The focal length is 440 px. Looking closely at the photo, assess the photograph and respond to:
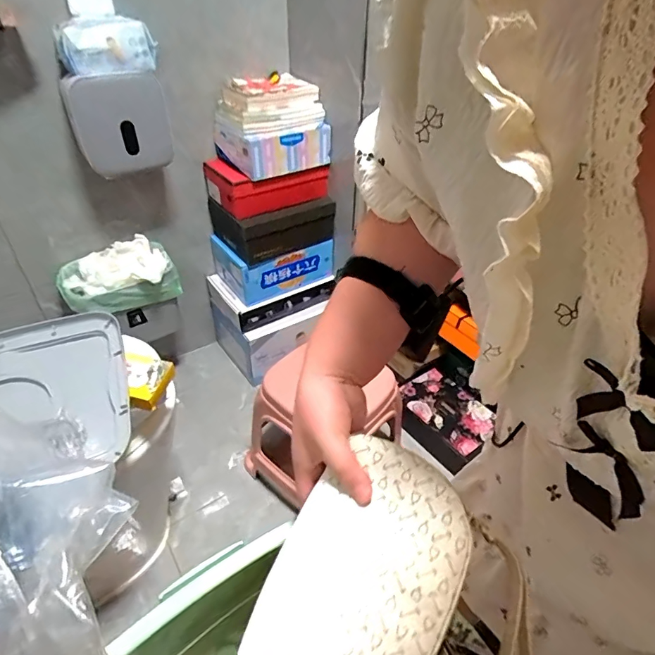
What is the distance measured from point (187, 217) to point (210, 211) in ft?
0.247

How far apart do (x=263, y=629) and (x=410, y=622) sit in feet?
0.340

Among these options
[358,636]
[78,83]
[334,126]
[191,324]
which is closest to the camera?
[358,636]

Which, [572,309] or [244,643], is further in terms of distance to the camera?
[244,643]

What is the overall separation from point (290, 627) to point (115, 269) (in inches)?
41.00

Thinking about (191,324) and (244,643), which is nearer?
(244,643)

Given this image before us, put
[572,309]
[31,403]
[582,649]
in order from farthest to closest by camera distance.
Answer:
[31,403], [582,649], [572,309]

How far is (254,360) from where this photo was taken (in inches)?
53.65

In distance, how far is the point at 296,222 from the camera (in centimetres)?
128.8

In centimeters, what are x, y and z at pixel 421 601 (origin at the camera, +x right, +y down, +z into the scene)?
(6.3, 18.3, 29.1)

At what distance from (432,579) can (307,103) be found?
1.208m

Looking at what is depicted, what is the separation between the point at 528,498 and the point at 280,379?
2.110 ft

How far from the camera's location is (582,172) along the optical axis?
19.4 cm

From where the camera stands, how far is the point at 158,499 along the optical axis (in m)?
1.101

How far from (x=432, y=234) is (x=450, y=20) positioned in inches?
6.50

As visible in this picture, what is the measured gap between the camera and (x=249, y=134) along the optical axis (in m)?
1.093

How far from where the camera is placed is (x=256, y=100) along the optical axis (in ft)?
3.726

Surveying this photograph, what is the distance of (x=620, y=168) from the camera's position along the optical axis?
0.176 metres

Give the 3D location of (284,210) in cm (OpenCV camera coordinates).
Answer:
(-12.3, -33.5, 125.3)

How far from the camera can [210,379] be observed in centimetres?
144.4

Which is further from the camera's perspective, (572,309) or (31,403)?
(31,403)

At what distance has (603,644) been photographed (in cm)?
48.5

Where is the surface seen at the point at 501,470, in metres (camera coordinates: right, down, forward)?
(0.233, 0.192, 0.582)
